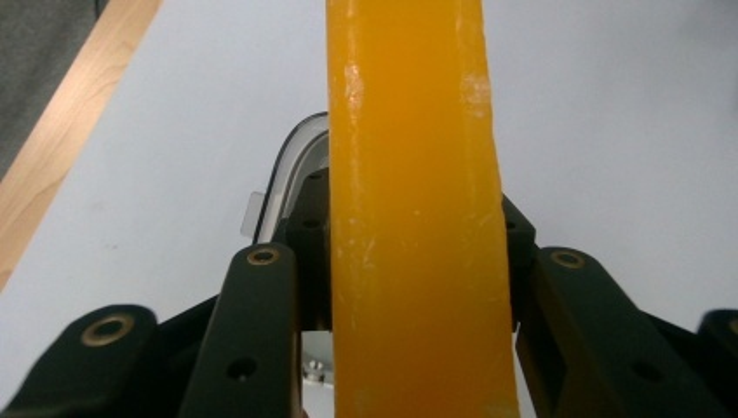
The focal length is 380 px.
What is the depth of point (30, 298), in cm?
22.9
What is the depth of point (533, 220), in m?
0.22
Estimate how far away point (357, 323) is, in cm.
7.0
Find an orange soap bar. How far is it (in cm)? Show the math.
Pixel: (418, 253)
Edge pixels: (330, 211), (499, 205)
Size in the image = √((499 - 330)² + (211 - 205)²) = 169 px
Actual size ≈ 3.3 cm
Distance = focal length × actual size / size in the image = 380 × 3.3 / 169 = 7.4 cm
